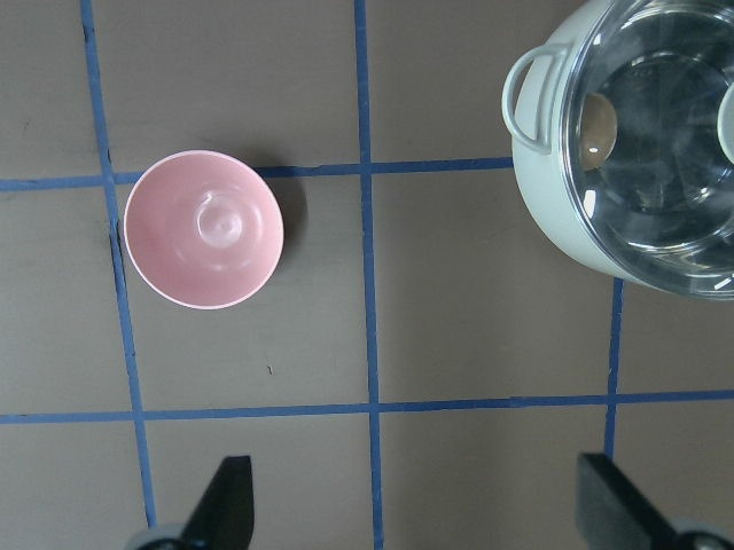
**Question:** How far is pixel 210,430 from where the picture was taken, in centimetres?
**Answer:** 54.4 cm

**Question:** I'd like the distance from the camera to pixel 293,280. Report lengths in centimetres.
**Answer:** 51.2 cm

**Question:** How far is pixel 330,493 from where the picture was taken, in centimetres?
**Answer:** 55.7 cm

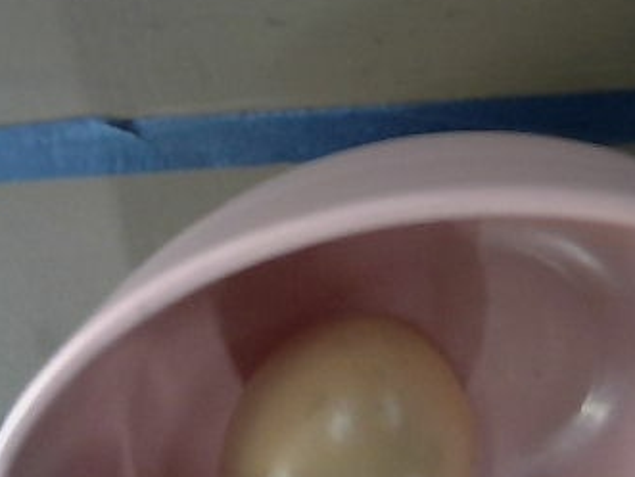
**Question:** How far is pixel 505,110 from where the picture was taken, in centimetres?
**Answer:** 14.1 cm

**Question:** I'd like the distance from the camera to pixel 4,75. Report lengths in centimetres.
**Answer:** 14.5 cm

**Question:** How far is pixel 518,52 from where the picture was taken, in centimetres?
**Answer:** 13.6 cm

